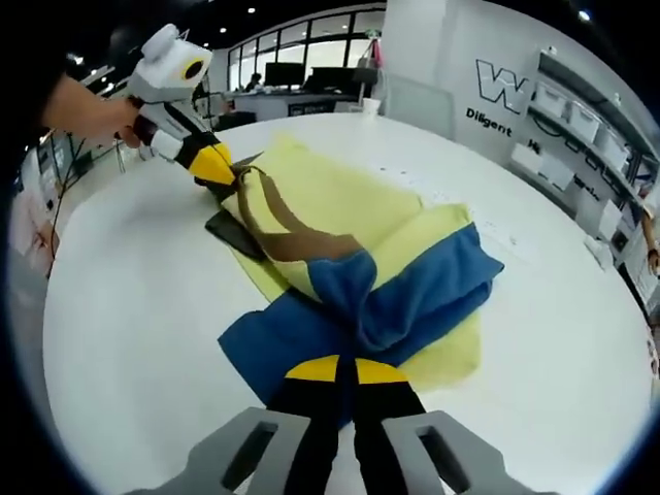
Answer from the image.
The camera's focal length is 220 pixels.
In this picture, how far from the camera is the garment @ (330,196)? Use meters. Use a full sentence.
The garment @ (330,196) appears at a camera distance of 0.220 meters.

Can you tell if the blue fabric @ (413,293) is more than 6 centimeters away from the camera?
yes

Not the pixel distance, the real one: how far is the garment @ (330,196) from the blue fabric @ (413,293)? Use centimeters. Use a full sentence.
The vector from the garment @ (330,196) to the blue fabric @ (413,293) has a length of 13.6 centimeters.

